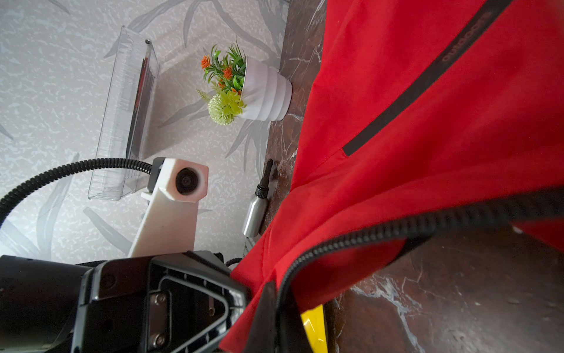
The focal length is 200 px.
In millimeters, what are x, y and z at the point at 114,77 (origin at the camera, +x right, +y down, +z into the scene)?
(-340, -200, 420)

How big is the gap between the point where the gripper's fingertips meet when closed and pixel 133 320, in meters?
0.096

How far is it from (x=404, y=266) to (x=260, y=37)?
696mm

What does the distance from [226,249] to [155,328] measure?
0.549 m

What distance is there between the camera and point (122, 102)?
432mm

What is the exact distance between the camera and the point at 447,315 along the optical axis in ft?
0.446

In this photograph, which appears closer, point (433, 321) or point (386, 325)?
point (433, 321)

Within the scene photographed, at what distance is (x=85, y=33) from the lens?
492 millimetres

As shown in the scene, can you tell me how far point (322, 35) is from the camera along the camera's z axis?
36.7cm

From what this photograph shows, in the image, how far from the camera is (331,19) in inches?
8.81

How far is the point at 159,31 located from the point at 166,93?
0.501 ft

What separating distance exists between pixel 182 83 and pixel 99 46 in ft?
0.659

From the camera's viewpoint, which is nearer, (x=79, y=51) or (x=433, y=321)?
(x=433, y=321)

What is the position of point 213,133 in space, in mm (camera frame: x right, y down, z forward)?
(-188, -128, 609)

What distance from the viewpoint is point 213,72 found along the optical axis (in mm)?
416

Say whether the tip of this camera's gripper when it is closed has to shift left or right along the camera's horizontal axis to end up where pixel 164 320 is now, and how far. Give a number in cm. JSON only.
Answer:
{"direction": "left", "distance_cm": 6.7}

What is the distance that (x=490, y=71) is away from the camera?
107 mm

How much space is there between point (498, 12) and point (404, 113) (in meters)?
0.063

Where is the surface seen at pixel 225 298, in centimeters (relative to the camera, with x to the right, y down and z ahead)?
(-2.7, 6.0, 10.7)

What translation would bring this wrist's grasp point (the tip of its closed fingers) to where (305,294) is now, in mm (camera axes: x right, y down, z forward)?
(16, 1, 0)

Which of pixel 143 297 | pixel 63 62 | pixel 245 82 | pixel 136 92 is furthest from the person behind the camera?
pixel 63 62

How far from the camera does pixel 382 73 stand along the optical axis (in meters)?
0.172

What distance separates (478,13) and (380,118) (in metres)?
0.076

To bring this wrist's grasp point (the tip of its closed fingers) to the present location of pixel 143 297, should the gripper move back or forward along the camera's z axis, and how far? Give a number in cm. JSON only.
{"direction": "forward", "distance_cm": 3.2}

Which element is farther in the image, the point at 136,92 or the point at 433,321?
the point at 136,92

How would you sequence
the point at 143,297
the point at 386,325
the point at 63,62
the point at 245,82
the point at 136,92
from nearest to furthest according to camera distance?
1. the point at 143,297
2. the point at 386,325
3. the point at 245,82
4. the point at 136,92
5. the point at 63,62

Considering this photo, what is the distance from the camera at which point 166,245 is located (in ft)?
0.495
